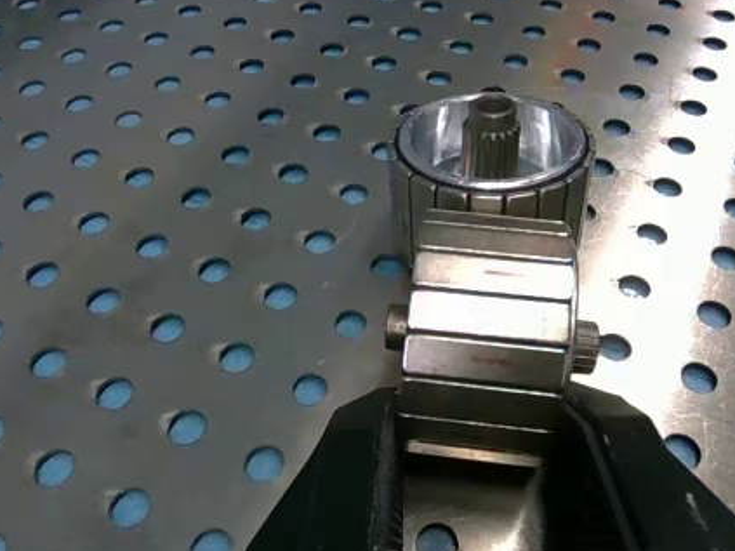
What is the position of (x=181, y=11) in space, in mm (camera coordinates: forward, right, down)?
(198, -52, -74)

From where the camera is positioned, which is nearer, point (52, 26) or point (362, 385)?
point (362, 385)

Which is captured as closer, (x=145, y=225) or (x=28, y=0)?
(x=145, y=225)

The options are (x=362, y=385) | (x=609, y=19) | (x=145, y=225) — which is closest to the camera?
(x=362, y=385)

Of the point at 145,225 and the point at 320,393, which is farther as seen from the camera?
the point at 145,225

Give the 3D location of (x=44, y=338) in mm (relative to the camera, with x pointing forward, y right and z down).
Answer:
(127, -59, 12)

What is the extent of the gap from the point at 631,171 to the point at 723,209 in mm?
21

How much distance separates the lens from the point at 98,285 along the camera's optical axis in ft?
0.440

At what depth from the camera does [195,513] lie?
0.103 metres

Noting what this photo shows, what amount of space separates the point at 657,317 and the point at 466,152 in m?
0.046

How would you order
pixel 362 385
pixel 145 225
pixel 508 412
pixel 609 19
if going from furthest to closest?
pixel 609 19
pixel 145 225
pixel 362 385
pixel 508 412

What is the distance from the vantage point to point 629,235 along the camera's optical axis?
134mm

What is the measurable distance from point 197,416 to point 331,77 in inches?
3.76

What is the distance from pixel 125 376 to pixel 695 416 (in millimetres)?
97

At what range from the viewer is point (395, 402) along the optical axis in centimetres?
9.8

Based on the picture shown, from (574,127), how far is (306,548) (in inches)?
3.39

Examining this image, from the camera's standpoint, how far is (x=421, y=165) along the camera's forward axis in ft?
0.392

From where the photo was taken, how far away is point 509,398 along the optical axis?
91mm

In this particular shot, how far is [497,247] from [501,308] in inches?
0.47

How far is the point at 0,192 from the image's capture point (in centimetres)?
15.3

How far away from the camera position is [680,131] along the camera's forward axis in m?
0.154

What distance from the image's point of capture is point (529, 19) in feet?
0.606

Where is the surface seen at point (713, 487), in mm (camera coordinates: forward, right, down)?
(99, 53, 33)
